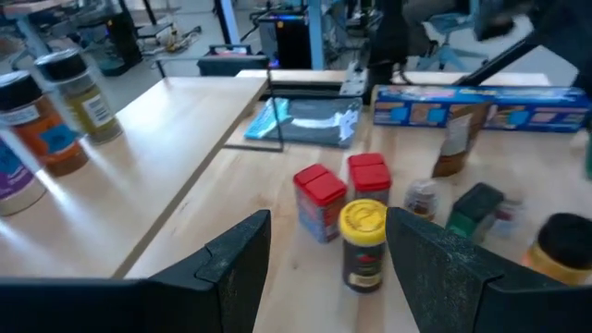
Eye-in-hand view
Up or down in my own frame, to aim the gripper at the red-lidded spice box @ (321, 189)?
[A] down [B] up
A
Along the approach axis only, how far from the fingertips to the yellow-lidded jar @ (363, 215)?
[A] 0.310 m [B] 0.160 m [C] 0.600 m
B
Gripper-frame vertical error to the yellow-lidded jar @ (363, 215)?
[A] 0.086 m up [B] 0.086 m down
B
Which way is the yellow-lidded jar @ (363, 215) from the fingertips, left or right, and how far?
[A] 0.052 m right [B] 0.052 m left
A
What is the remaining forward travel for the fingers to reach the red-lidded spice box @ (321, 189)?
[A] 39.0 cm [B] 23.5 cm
B
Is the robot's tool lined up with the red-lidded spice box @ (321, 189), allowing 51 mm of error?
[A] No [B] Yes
A
